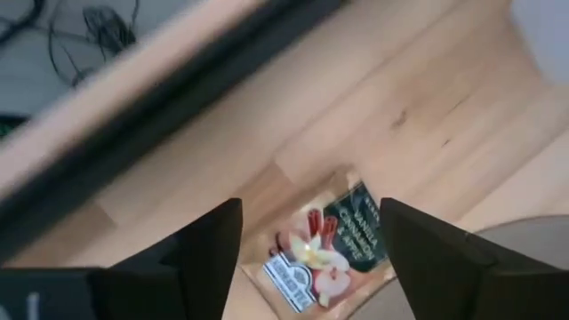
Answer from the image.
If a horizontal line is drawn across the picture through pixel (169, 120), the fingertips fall below it.
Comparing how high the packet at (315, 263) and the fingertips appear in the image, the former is lower.
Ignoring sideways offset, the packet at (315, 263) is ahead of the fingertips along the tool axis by 3 centimeters.
